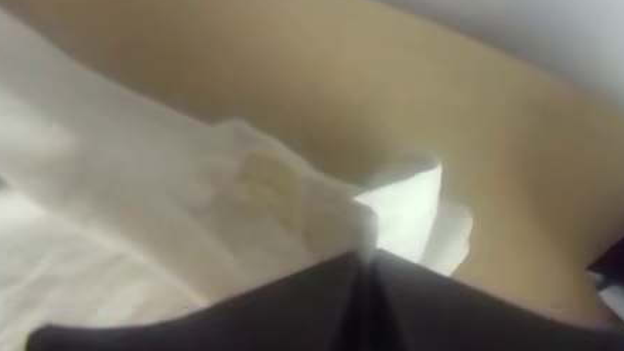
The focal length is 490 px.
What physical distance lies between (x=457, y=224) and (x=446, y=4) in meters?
0.301

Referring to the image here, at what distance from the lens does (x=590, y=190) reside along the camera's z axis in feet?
0.967

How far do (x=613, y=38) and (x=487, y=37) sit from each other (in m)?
0.139

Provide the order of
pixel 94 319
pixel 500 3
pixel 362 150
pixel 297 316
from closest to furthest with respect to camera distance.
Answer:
pixel 297 316
pixel 94 319
pixel 362 150
pixel 500 3

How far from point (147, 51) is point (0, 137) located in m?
0.129

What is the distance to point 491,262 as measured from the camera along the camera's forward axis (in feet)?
0.885

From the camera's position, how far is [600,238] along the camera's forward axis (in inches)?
10.86

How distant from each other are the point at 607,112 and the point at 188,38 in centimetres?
33.3

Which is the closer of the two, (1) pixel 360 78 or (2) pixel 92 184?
(2) pixel 92 184

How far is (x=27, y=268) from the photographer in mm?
250

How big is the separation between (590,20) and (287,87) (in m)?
0.312

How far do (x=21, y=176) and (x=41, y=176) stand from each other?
1.6 cm

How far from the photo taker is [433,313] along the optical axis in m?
0.063

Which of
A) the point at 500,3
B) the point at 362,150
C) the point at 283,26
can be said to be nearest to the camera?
the point at 362,150

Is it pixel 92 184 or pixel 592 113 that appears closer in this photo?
pixel 92 184

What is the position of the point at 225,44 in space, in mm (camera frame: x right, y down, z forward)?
(-66, -96, 351)

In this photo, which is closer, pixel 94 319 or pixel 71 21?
pixel 94 319

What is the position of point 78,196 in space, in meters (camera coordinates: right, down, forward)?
(-0.141, 0.014, 0.268)

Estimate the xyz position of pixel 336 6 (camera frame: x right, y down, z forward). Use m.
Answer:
(0.018, -0.136, 0.376)

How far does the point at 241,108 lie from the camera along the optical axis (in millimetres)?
322

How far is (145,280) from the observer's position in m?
0.249

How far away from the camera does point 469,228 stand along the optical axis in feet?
0.906

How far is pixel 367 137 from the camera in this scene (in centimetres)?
31.2
